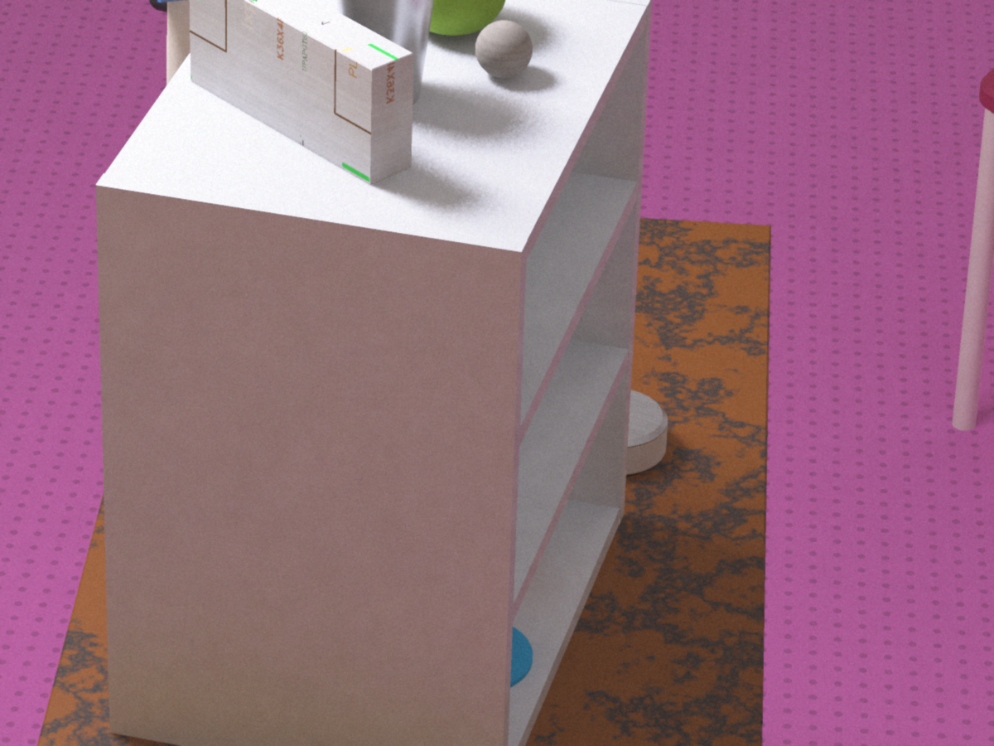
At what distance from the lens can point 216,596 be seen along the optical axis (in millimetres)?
2881

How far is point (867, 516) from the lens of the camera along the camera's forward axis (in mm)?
4815

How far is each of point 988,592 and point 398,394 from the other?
2050 millimetres

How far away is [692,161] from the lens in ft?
18.114

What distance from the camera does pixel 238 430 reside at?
2803 mm

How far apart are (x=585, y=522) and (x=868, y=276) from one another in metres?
2.146

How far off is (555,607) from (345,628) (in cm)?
26.7

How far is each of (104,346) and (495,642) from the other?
0.336 meters

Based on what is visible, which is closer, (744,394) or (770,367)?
(744,394)

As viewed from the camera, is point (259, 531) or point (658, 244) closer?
point (259, 531)

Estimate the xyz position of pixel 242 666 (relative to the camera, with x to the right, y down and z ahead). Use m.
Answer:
(-0.179, 0.205, 2.907)

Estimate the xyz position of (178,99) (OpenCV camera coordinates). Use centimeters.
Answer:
(-21.8, -18.7, 283.3)

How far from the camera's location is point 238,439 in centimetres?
280.7

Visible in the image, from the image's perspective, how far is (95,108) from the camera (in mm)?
5595

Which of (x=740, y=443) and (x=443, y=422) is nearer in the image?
(x=443, y=422)

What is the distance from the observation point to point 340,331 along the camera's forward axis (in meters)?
2.740

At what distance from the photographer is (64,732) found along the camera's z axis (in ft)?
9.737
